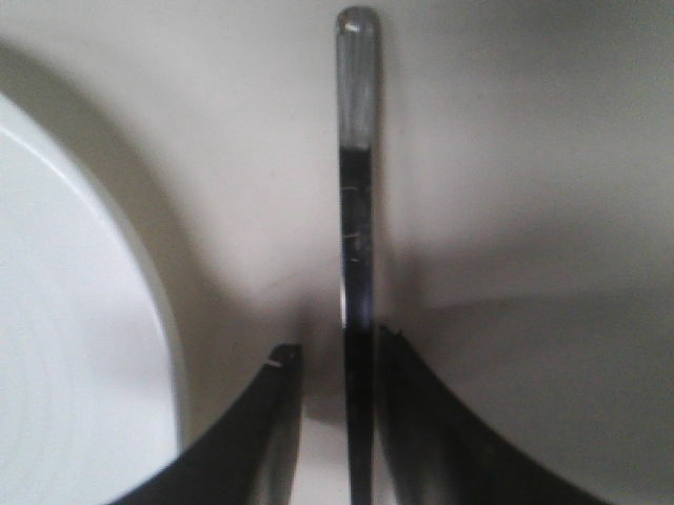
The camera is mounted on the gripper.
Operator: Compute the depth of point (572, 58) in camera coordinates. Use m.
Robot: 0.110 m
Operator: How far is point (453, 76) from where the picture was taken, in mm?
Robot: 115 mm
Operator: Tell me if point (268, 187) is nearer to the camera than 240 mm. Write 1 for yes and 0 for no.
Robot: 1
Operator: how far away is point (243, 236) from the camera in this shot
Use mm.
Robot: 127 mm
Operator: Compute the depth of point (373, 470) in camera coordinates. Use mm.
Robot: 128 mm
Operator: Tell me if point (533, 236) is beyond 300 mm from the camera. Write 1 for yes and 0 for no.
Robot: 0
